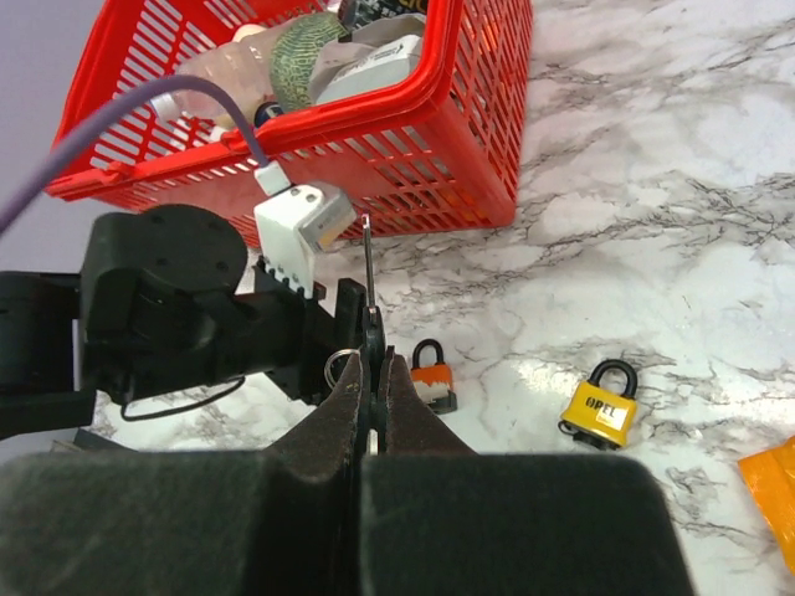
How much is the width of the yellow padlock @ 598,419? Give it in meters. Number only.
0.043

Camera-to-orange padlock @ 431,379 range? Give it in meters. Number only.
0.450

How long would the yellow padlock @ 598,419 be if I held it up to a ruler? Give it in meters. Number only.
0.068

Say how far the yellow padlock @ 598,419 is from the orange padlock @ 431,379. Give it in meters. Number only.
0.149

